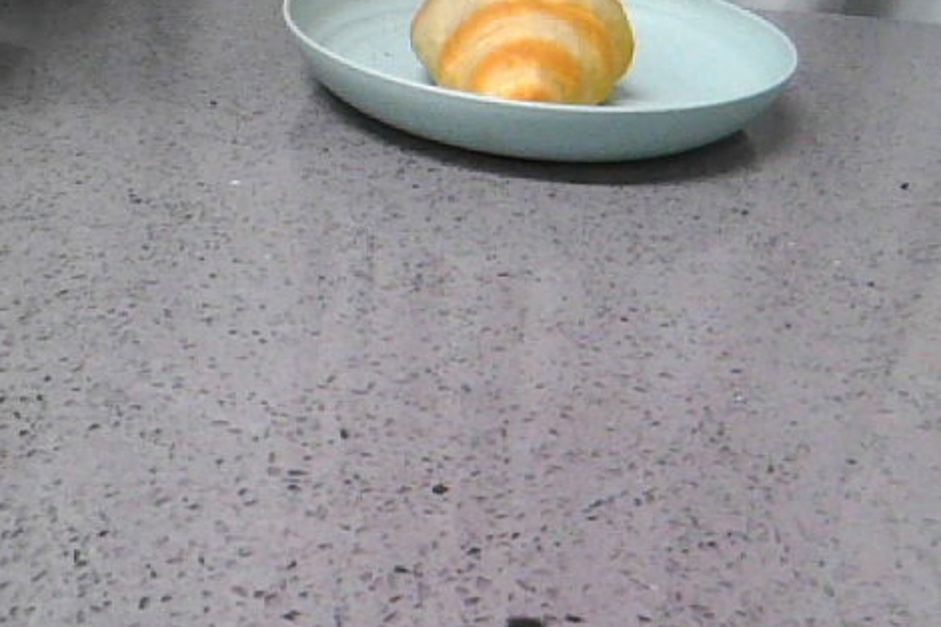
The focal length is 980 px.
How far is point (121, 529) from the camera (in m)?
0.19
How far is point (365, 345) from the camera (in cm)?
24.9
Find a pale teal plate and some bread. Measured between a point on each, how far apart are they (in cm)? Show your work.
Pale teal plate: at (713, 63), depth ≈ 42.9 cm
Bread: at (539, 37), depth ≈ 34.6 cm
Difference across the image ≈ 8.2 cm
Depth difference = 42.9 - 34.6 = 8.3 cm
Distance = sqrt(difference across the image^2 + depth difference^2) = sqrt(8.2^2 + 8.3^2) = 11.7 cm
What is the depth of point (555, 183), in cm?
33.9
